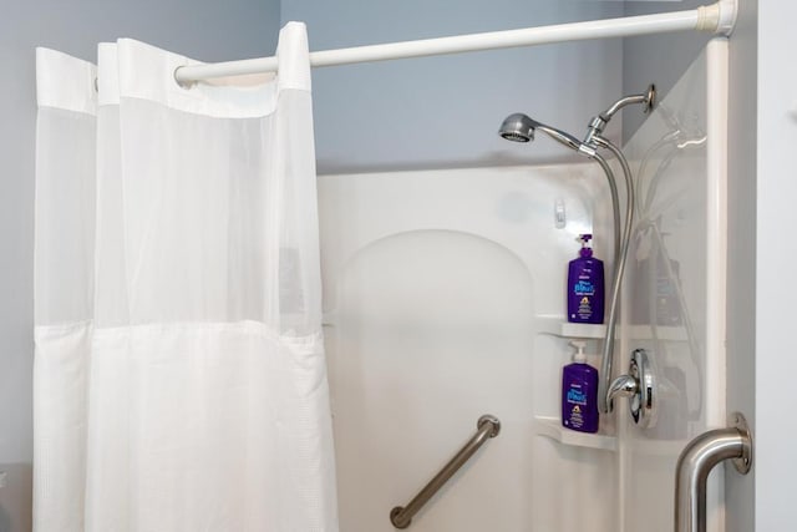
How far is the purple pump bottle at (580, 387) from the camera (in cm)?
127.4
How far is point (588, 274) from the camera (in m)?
1.277
